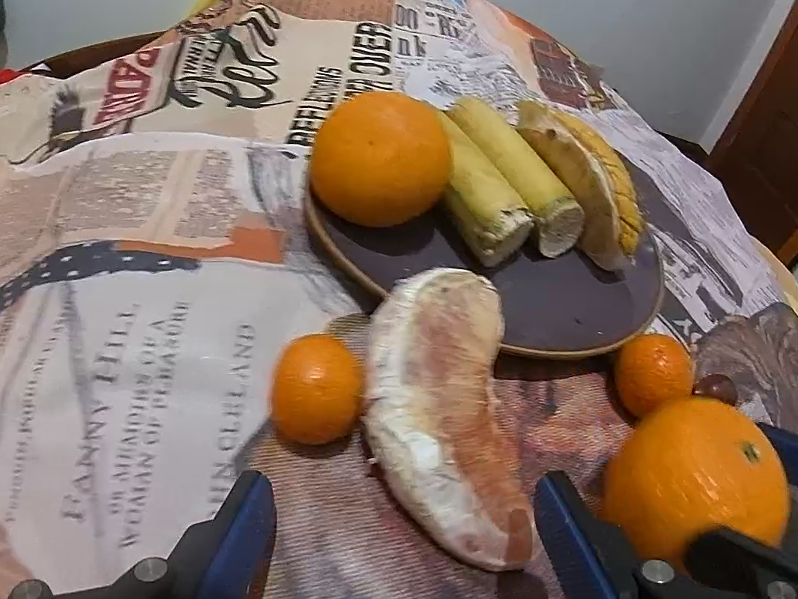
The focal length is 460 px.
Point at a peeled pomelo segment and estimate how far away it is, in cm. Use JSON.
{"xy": [439, 439], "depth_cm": 13.3}
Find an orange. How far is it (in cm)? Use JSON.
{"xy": [381, 151], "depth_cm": 17.4}
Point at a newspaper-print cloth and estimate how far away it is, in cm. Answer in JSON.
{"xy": [60, 381], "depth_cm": 13.0}
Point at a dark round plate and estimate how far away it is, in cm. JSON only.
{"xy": [563, 307], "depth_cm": 20.7}
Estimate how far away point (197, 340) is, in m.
0.152
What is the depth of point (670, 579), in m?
0.068
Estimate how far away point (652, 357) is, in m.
0.167
